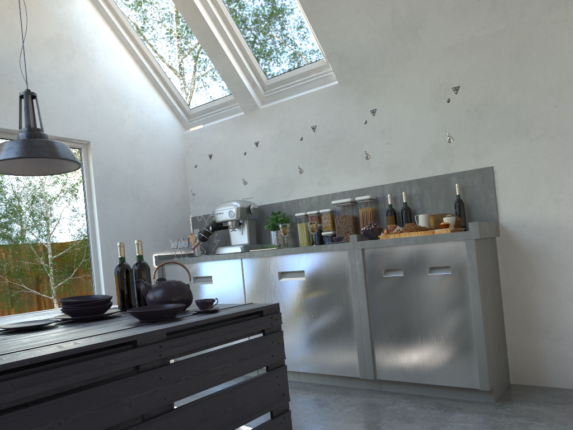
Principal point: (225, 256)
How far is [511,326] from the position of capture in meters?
3.30

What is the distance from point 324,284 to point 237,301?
84 centimetres

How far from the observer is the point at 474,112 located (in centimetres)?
336

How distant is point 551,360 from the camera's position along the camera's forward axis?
3162 millimetres

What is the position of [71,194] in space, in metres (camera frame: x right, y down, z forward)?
(-1.30, -0.53, 4.16)

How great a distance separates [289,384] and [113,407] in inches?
99.6

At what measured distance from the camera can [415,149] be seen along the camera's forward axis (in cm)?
363

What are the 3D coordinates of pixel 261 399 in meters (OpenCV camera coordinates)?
(0.14, 0.58, 2.01)

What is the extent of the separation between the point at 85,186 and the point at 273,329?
8.91 ft

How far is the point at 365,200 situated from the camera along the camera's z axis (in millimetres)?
3762

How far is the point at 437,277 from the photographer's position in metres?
3.06

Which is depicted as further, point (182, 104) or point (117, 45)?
point (182, 104)

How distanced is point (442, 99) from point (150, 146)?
2.63 metres

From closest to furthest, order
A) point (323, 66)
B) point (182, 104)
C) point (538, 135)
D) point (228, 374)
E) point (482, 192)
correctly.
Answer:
1. point (228, 374)
2. point (538, 135)
3. point (482, 192)
4. point (323, 66)
5. point (182, 104)

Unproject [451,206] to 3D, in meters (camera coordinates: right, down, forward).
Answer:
(1.61, -0.36, 3.49)

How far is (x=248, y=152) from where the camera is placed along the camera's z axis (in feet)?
15.2

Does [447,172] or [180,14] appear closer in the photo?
[447,172]

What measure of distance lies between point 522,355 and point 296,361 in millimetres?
1534

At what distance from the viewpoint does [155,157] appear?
4.82m

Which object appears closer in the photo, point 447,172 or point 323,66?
point 447,172

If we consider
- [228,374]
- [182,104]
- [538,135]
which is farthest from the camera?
[182,104]

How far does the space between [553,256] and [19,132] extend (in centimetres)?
321

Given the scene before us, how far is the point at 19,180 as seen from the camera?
3.81m
